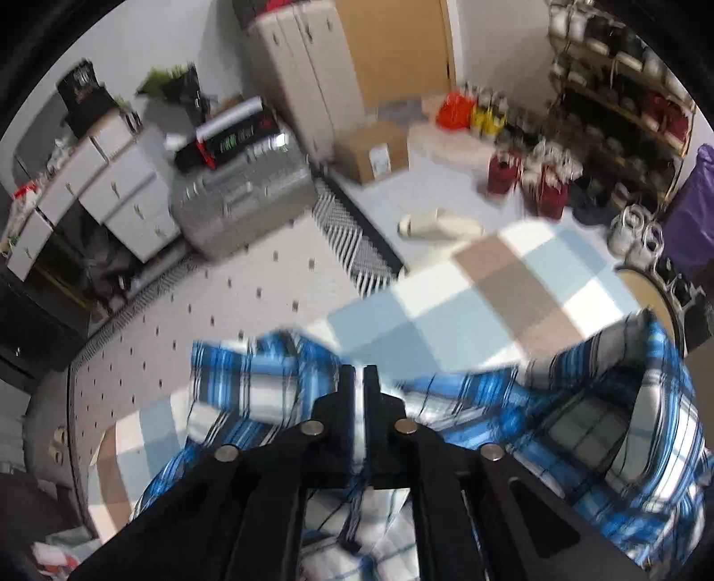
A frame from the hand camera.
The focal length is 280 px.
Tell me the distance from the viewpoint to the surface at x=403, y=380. About 18.5 cm.
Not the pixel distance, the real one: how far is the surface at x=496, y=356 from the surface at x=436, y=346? About 4.5 cm.
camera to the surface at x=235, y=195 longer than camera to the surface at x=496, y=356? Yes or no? Yes.
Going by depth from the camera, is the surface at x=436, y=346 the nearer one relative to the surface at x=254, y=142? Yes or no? Yes.
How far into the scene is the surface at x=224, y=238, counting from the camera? About 87.2 cm.
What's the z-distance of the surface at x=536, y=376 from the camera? About 15.9 cm.
